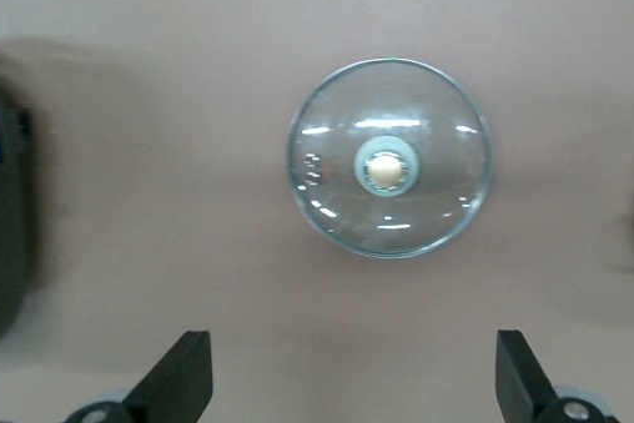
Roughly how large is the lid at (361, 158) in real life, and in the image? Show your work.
True size ≈ 23.9 cm
Opposite edges: (288, 158), (489, 158)
Size in pixels = 489 - 288 = 201 px
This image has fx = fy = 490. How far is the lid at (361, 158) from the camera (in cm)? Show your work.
Depth = focal length · true size / size in pixels = 490 · 23.9 / 201 = 58.3 cm
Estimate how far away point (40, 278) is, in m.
0.615
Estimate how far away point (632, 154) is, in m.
0.568
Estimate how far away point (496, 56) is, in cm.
55.2
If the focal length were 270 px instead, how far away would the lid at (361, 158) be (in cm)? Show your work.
Depth = focal length · true size / size in pixels = 270 · 23.9 / 201 = 32.1 cm
